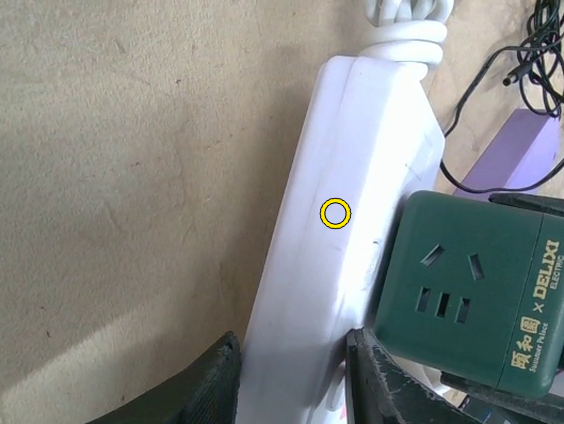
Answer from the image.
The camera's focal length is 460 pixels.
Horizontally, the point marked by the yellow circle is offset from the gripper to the right.
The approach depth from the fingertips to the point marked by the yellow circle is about 19 millimetres.
